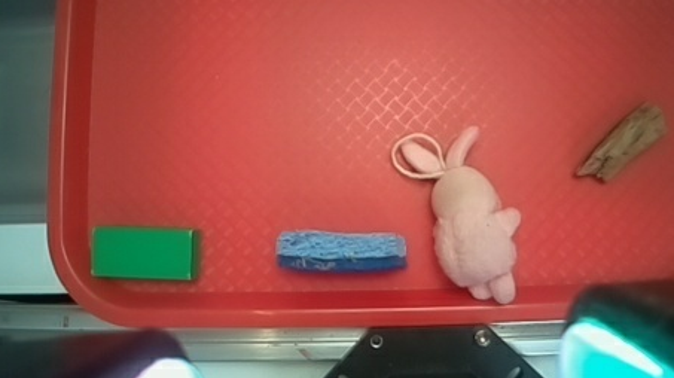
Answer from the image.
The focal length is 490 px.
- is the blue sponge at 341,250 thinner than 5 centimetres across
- yep
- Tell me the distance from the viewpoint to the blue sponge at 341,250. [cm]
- 28.2 centimetres or so.
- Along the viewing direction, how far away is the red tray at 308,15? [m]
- Roughly 0.315 metres from the viewpoint.
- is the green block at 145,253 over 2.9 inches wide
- nope
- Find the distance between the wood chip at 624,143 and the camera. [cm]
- Looks like 30.2 centimetres.
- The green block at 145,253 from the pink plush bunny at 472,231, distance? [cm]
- Around 19.5 centimetres.
